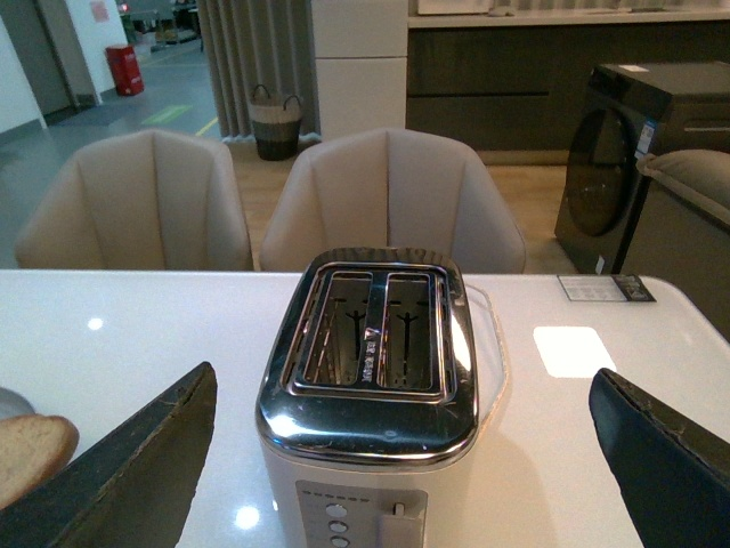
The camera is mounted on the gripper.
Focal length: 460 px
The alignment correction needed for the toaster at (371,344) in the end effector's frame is 4 mm left and 146 mm down.
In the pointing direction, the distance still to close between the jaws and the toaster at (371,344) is 198 mm.
